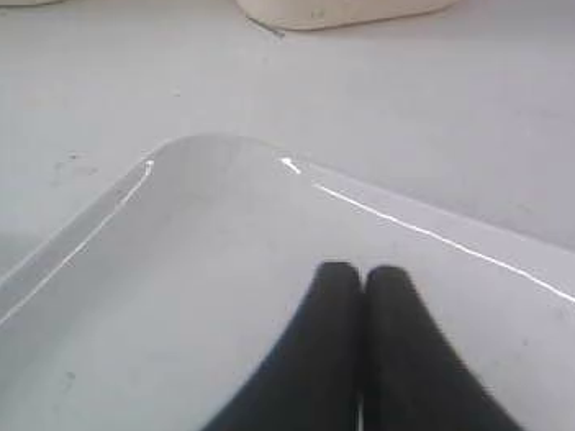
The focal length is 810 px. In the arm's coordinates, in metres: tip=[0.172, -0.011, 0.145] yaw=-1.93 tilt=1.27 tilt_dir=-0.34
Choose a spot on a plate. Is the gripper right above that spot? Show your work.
Plate: pixel (167, 300)
Spot straight below the gripper: below the image
Offset right in the image ≈ -0.088 m
Offset up in the image ≈ 0.142 m
Image right, in the arm's axes = (cos(yaw), sin(yaw)) = (cos(-1.93), sin(-1.93)) = (-0.352, -0.936)
Image up, in the arm's axes = (-sin(yaw), cos(yaw)) = (0.936, -0.352)
Move = offset right × image right + offset up × image up = -0.088 × (-0.352, -0.936) + 0.142 × (0.936, -0.352) = (0.164, 0.032) m
New position = tip + move = (0.172, -0.011) + (0.164, 0.032) = (0.336, 0.021) m
Distance to move = √(0.164² + 0.032²) = 0.167 m
Lined up (within 0.02 m)? 0.167 ≥ 0.02, so no
